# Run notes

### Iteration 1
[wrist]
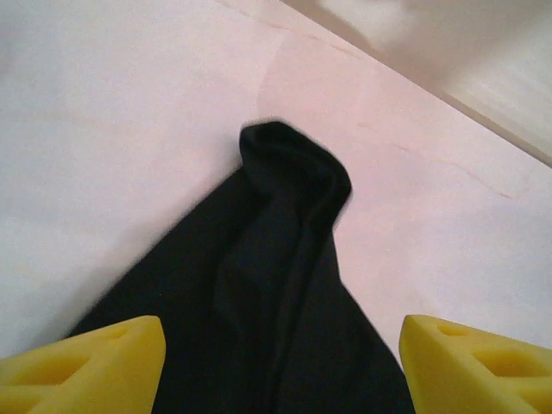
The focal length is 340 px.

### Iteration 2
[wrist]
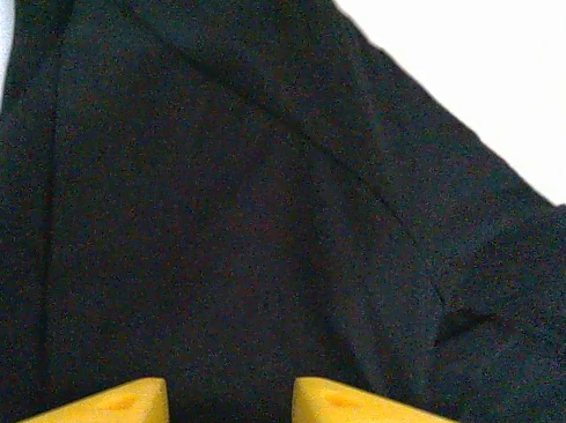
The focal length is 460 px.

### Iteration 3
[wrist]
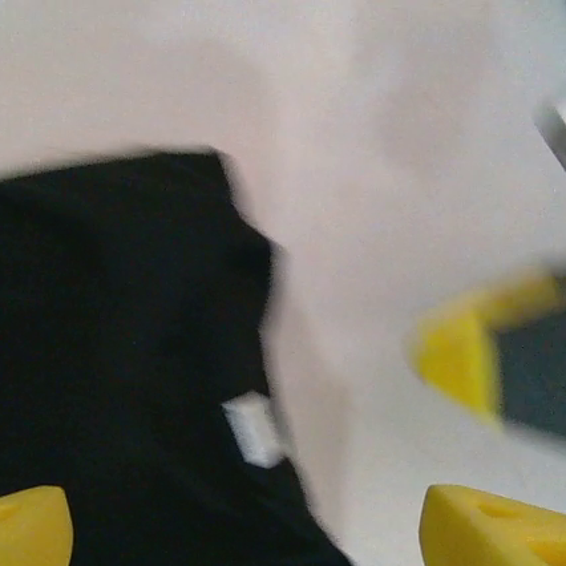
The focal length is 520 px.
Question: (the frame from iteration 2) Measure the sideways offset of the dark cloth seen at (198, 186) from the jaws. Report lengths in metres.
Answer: left: 0.012 meters

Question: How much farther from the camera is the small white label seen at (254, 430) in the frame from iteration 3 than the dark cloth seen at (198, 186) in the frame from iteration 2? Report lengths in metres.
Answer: 0.033 meters

